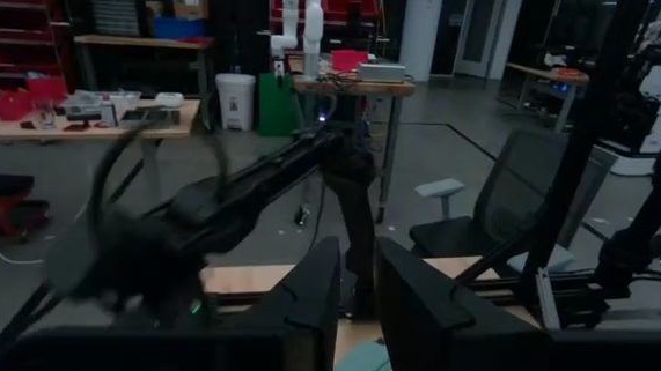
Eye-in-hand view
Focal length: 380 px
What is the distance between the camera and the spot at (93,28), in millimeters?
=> In this image, the depth of the spot at (93,28) is roughly 4288mm.
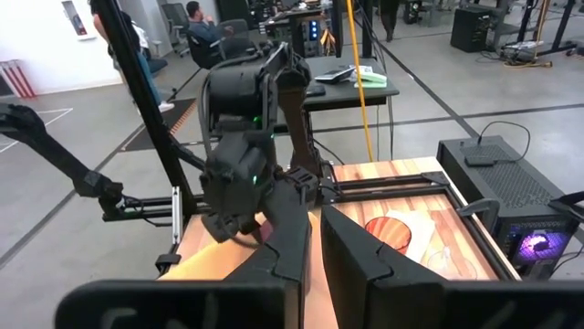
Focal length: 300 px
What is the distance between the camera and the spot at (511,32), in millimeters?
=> In this image, the depth of the spot at (511,32) is roughly 4746mm.
